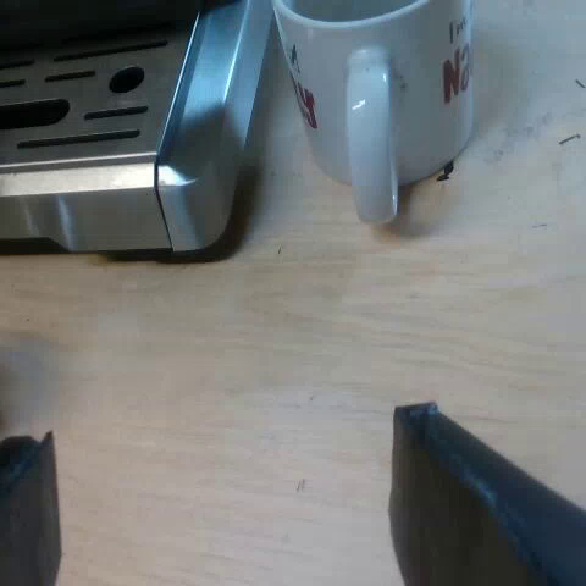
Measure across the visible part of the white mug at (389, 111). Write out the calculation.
Real span ≈ 7.9 cm
Opposite edges: (302, 111), (473, 111)
Span in the image = 473 - 302 = 171 px
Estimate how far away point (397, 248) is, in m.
0.344
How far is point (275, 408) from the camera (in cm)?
31.7
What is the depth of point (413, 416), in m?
0.110
